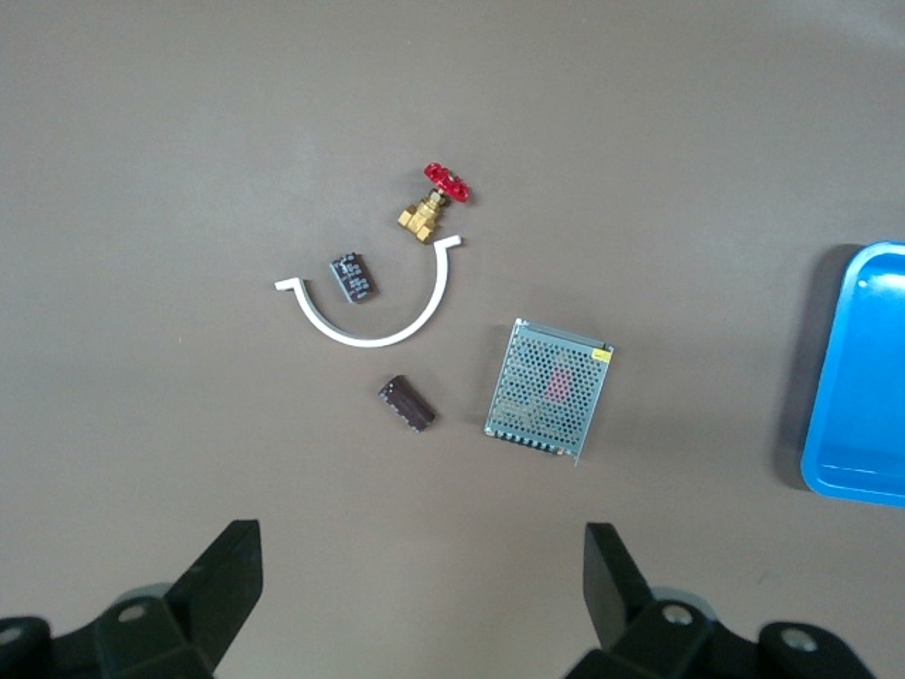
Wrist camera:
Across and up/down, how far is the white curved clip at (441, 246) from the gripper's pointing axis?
0.6cm left, 12.7cm up
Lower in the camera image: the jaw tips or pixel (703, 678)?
pixel (703, 678)
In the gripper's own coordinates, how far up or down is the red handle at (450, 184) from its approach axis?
18.5cm up
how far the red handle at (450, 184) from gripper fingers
42.8cm
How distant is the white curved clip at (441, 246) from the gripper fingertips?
42.7cm
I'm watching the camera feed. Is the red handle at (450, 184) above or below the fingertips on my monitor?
above
